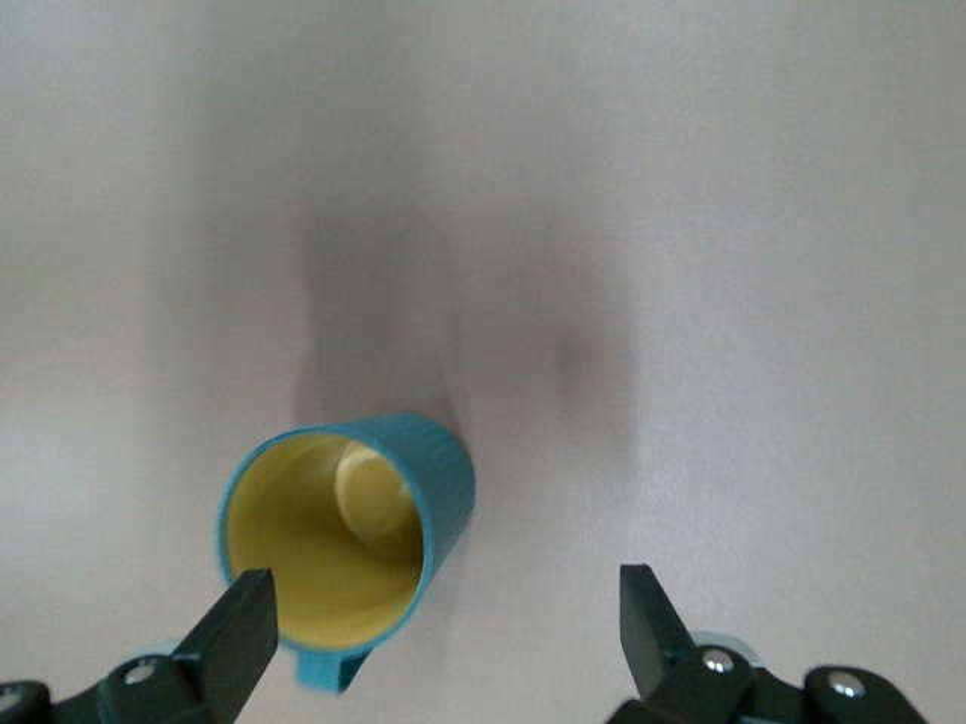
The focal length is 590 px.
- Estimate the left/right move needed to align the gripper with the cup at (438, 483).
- 0.8 cm left.
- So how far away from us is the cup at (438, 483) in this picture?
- ~23.2 cm.
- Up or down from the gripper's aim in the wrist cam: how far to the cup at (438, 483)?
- 0.5 cm up.
